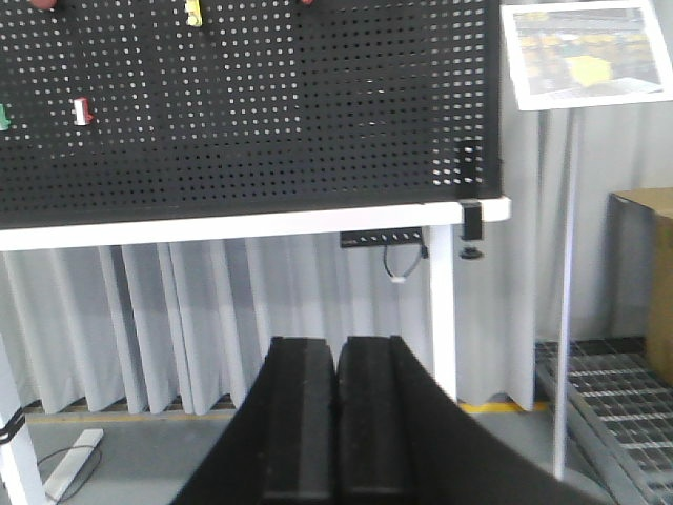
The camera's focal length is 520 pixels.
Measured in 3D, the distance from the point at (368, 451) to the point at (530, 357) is 1.64 metres.
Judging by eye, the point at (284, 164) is 0.80 metres from the camera.
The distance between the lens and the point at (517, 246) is 1.50 metres.
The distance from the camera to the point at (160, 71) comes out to 0.76 metres.
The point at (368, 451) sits 0.08 metres from the camera.
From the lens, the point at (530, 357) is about 1.57 metres away.
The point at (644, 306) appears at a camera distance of 1.74 metres.
